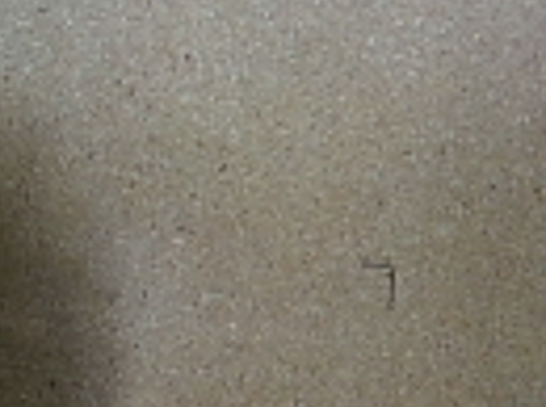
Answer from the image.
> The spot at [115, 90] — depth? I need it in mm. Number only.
539
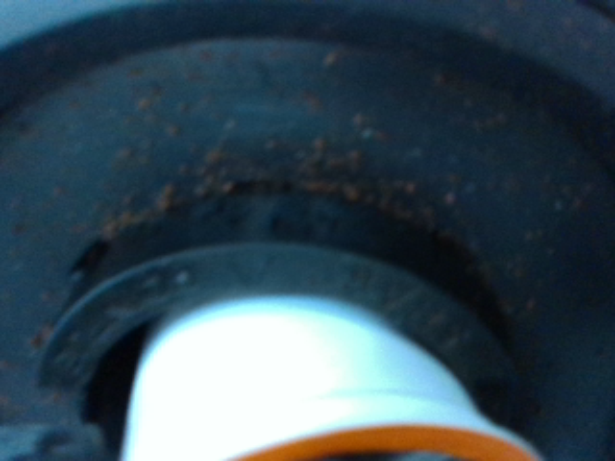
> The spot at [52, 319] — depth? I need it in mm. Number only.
75
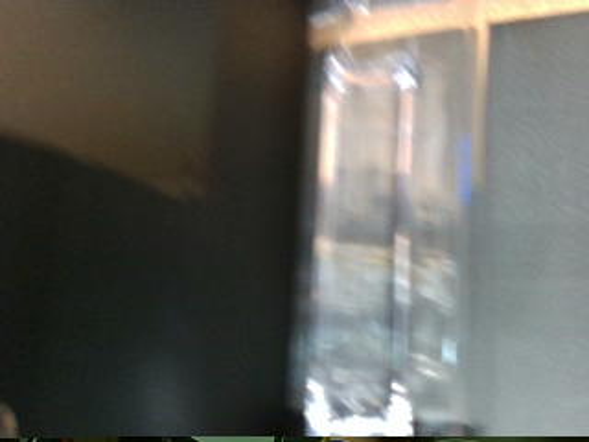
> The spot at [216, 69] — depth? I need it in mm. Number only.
171
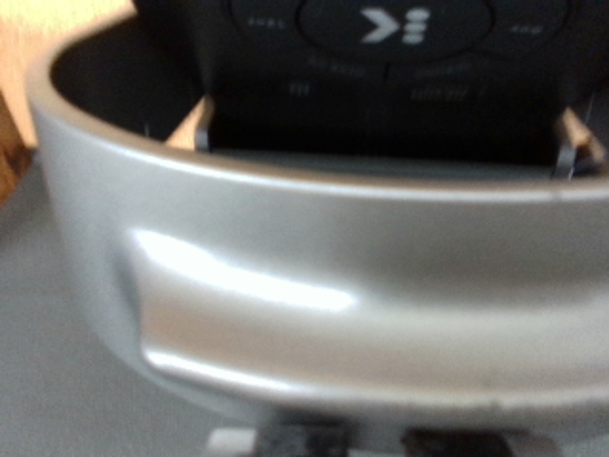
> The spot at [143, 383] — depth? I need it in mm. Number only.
390
